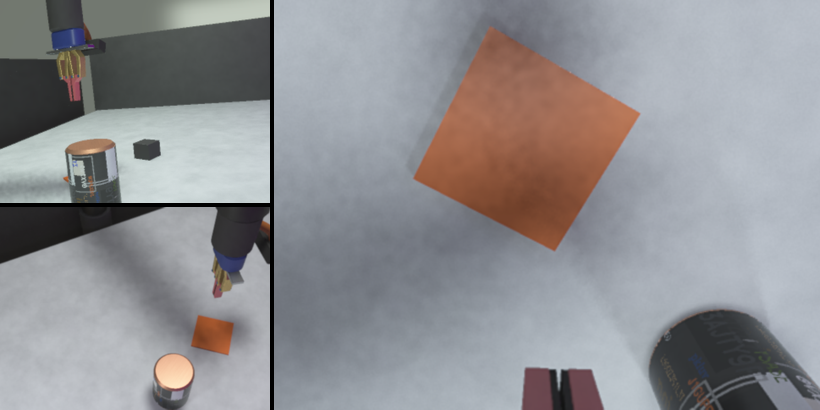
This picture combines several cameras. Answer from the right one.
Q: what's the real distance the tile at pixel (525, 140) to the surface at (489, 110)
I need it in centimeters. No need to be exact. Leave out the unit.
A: 2
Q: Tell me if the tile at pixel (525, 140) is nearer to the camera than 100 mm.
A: No
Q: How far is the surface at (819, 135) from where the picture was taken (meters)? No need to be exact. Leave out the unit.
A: 0.27
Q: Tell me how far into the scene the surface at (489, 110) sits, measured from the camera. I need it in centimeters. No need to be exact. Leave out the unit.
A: 25
